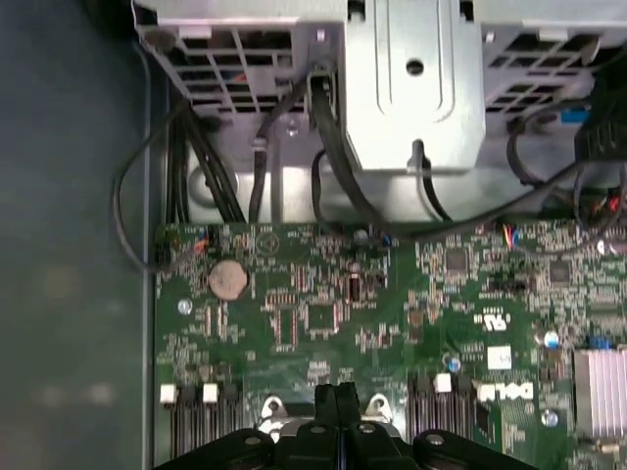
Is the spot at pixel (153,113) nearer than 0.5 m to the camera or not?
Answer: Yes.
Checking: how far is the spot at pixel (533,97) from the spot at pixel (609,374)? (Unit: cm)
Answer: 15.2
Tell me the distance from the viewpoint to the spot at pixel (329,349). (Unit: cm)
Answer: 20.8
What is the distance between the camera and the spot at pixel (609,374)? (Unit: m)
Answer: 0.203
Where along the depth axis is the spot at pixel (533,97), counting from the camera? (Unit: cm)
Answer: 20.1
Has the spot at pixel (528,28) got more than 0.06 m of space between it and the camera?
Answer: Yes.
